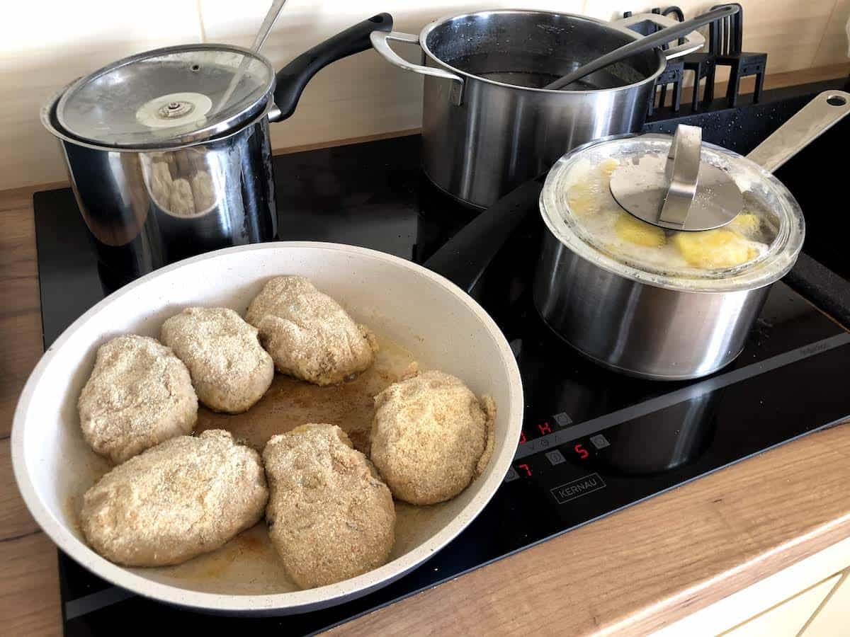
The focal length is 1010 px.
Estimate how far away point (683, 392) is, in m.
0.666
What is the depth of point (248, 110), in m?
0.652
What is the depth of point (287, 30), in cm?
79.1
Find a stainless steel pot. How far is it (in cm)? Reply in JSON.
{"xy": [181, 146], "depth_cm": 62.4}
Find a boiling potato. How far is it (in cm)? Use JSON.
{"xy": [714, 248], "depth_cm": 62.9}
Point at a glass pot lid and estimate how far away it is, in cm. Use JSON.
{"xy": [666, 246], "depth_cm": 63.2}
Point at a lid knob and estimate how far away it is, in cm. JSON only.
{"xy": [676, 187], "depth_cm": 63.6}
